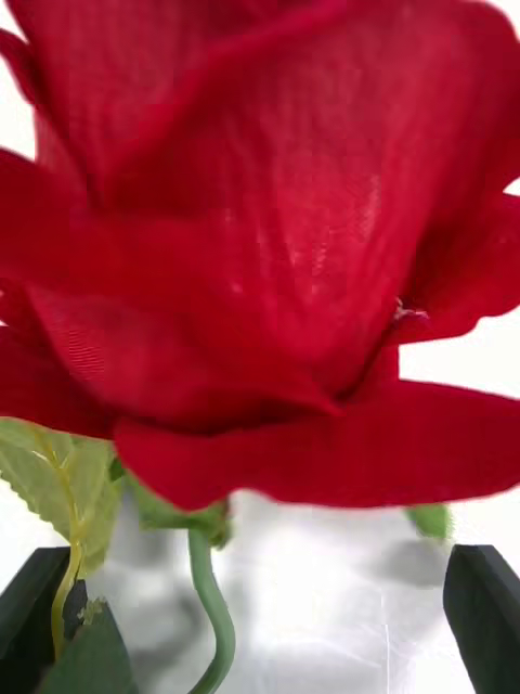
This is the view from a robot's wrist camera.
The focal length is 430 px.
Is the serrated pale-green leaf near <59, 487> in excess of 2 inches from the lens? yes
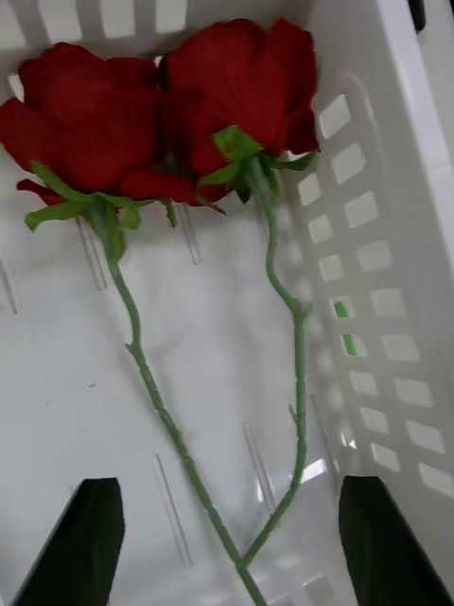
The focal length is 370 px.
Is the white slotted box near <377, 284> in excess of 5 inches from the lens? yes
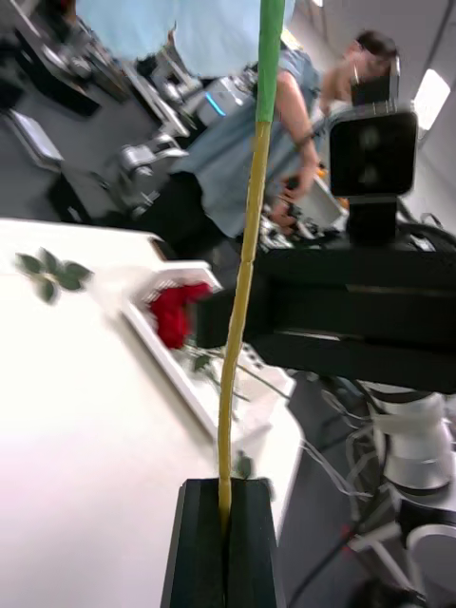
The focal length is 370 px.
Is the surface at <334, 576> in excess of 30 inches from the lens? yes
